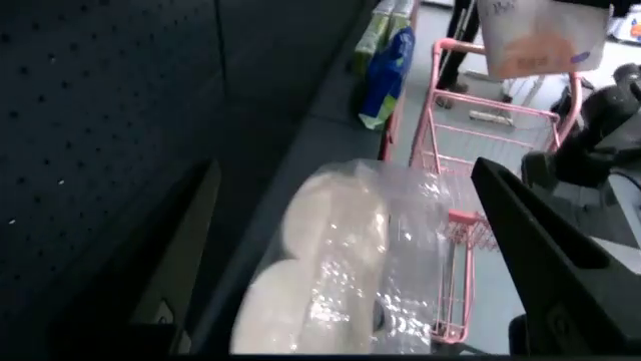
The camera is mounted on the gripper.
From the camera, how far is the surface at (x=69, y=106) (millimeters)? 288mm.
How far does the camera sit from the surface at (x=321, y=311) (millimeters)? 167mm.
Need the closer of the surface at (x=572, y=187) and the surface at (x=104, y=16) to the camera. The surface at (x=104, y=16).
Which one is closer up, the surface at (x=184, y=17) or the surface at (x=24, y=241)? The surface at (x=24, y=241).
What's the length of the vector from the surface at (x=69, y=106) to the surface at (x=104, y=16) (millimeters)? 86mm.
